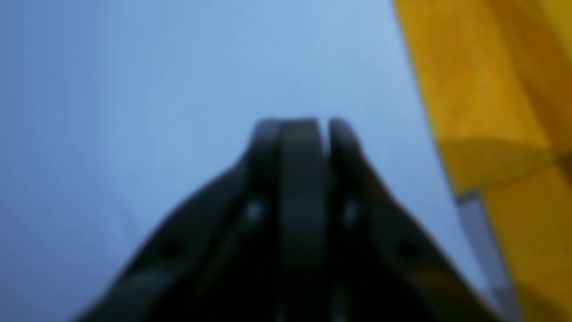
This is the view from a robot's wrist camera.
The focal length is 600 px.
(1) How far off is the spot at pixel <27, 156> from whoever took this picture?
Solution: 25.6 centimeters from the camera.
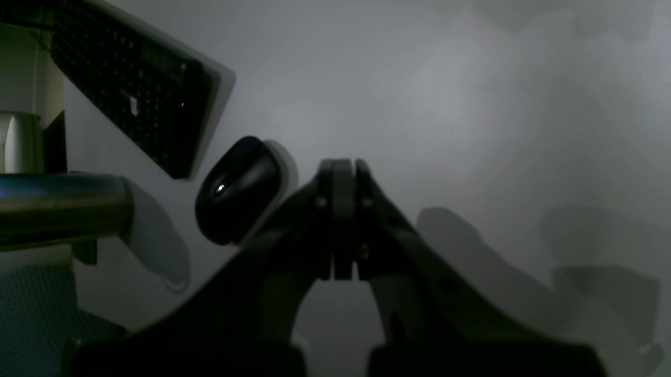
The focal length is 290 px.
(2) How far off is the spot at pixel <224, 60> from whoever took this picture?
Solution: 28.3 centimeters from the camera.
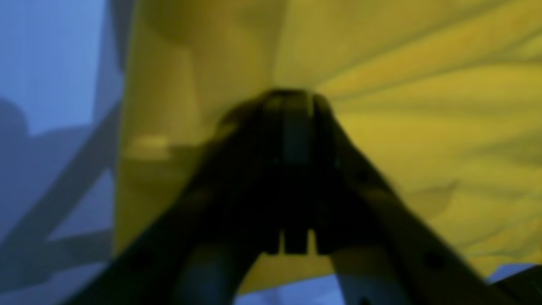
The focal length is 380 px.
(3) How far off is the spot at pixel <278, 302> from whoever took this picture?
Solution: 18.6 centimeters from the camera.
